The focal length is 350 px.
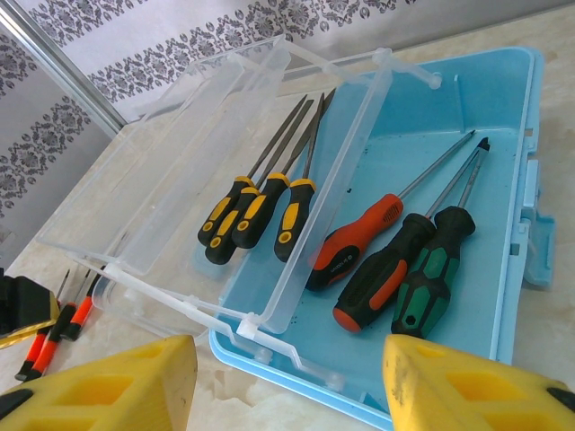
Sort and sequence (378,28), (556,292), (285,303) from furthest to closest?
1. (378,28)
2. (556,292)
3. (285,303)

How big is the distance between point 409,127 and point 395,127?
0.042ft

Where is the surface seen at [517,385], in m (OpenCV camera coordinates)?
(0.042, 0.031, 0.064)

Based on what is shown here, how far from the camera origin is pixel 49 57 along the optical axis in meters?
0.68

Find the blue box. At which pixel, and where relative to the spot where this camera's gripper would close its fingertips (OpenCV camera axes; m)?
(530, 135), offset (0.139, -0.084, 0.107)

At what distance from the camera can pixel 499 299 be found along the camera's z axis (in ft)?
0.50

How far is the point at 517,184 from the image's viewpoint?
0.18m

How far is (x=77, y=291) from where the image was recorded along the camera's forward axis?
17.09 inches

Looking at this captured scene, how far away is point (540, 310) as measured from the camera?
206mm

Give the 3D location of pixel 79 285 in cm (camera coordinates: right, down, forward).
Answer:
(-26.2, 8.3, 44.1)

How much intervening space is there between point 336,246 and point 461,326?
9.6 centimetres

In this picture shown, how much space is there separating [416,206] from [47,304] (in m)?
0.39

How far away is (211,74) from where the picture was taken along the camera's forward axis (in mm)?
337

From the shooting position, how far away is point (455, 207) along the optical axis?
9.59 inches

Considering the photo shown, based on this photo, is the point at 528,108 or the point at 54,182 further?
the point at 54,182

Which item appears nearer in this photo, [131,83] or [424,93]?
[424,93]

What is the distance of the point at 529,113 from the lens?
21.0 cm

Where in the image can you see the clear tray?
(180, 153)

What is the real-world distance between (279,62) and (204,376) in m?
0.27
